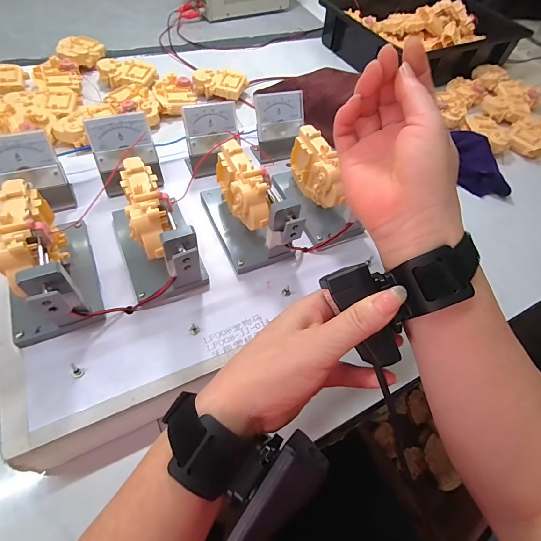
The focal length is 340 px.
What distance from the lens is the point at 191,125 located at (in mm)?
395

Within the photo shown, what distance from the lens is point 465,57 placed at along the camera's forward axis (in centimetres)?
75.2

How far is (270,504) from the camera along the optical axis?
0.505 m

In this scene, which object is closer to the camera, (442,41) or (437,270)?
(437,270)

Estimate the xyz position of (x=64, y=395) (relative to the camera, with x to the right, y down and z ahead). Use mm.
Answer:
(-162, 98, 277)

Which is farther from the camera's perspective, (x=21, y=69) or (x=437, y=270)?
(x=21, y=69)

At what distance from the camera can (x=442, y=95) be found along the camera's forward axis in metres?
0.691

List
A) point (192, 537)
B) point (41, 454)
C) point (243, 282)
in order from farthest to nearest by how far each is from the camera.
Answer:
point (243, 282) → point (41, 454) → point (192, 537)

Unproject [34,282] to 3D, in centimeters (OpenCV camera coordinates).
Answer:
(-16.4, 0.8, 24.3)

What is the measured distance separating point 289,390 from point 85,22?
0.953 m

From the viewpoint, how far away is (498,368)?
21.4cm

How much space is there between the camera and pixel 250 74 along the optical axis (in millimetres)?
732

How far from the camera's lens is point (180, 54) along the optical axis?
2.340ft

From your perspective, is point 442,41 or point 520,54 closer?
point 442,41

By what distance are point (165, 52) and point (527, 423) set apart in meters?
0.875

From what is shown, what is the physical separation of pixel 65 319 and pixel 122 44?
74.5 centimetres

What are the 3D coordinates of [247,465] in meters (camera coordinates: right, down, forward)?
(-0.013, 0.116, 0.209)

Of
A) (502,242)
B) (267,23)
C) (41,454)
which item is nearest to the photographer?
(41,454)

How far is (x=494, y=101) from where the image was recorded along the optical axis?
70.2cm

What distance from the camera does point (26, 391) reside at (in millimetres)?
277

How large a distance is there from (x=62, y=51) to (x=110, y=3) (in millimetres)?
313

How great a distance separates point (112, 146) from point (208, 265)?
0.167m

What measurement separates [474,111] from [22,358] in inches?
35.25
